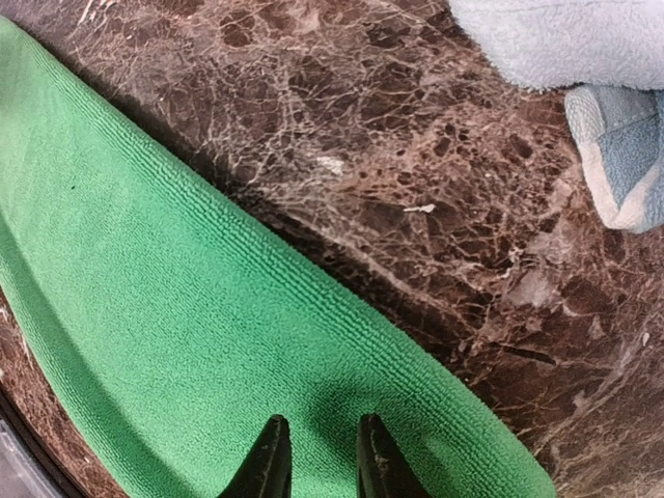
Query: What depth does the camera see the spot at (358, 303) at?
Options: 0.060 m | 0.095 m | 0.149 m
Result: 0.095 m
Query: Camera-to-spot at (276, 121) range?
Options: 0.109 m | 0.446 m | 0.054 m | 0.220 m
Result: 0.109 m
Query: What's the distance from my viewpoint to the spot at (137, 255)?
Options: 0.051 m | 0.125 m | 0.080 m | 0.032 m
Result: 0.125 m
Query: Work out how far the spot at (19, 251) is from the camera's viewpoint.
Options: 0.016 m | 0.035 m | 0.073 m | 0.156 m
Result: 0.156 m
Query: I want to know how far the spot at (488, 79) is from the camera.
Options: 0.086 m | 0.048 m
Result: 0.086 m
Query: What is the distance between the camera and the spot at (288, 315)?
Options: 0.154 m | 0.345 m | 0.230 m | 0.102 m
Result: 0.102 m
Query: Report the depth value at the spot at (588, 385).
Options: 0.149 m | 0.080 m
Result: 0.080 m
